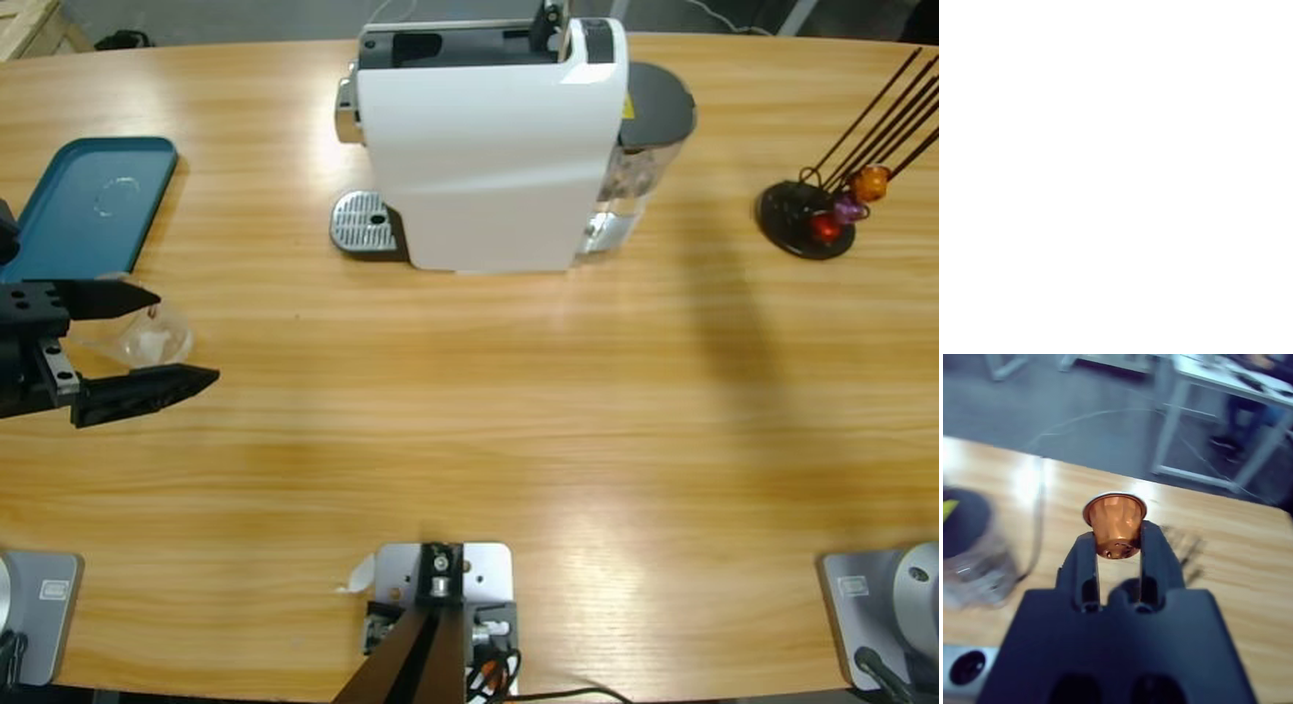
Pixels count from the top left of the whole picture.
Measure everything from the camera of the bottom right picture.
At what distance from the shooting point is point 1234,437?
2.143 m

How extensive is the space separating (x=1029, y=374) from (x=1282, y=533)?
10.293ft

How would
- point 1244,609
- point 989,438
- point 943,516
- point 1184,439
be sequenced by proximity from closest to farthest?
point 943,516, point 1244,609, point 989,438, point 1184,439

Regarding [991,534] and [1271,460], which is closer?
[991,534]

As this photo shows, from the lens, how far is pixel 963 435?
175.1 cm

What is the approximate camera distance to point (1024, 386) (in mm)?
2430

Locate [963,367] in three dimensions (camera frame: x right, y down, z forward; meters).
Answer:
(-1.781, -1.868, 2.499)

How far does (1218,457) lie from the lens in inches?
85.79

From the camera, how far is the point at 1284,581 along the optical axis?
1.544 feet

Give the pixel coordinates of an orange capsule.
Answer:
[1115, 521]

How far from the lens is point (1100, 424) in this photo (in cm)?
218.8

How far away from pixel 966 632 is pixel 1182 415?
9.547 ft

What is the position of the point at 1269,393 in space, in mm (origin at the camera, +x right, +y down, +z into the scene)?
(929, -831, 1344)

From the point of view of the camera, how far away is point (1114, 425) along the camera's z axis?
2.225 meters

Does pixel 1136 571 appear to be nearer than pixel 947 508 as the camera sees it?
No

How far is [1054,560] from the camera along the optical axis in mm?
411

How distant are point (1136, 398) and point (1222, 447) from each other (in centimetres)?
121.9

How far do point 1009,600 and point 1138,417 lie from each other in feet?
8.195
